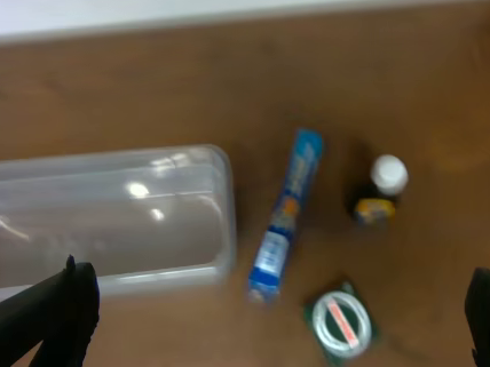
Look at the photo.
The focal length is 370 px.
1. On which side, left or right, of the fingers is the container at pixel x=126, y=208?
Left
2. Which is closer to the end-of-arm tool, the blue carton at pixel x=266, y=274 or the white cap at pixel x=388, y=168?
The blue carton
3. How far does the arm still need to advance before the fingertips are even with the container at pixel x=126, y=208? [inches]
12.7in
